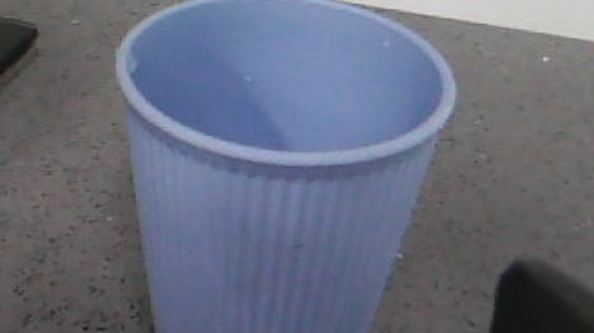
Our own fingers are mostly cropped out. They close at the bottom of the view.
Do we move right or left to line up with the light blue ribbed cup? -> Right.
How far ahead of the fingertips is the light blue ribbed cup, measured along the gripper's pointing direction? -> Approx. 71mm.
